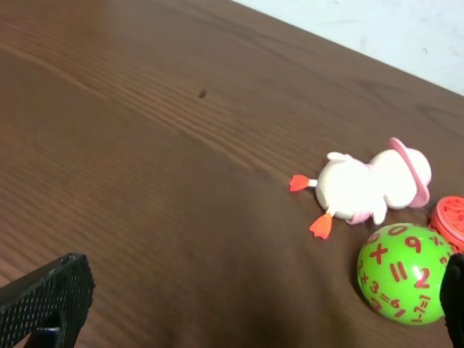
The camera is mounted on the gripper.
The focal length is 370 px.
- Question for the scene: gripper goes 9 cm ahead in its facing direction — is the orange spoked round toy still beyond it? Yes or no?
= Yes.
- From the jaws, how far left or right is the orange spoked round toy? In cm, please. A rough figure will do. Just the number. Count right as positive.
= 18
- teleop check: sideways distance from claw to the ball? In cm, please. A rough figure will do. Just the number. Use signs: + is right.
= 9
